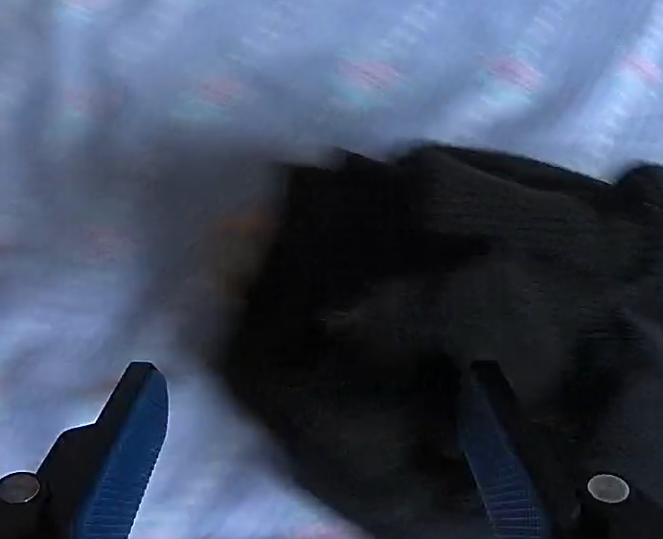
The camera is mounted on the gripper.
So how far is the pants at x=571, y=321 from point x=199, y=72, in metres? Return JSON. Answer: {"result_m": 0.194}
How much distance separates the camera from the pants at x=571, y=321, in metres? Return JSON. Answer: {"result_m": 0.182}
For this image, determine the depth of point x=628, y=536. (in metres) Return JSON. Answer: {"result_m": 0.066}
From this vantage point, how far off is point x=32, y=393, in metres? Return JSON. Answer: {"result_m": 0.237}
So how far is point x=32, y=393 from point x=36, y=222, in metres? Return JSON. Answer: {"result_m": 0.080}
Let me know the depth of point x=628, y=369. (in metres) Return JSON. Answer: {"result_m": 0.179}
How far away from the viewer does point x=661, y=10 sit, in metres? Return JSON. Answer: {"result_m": 0.264}
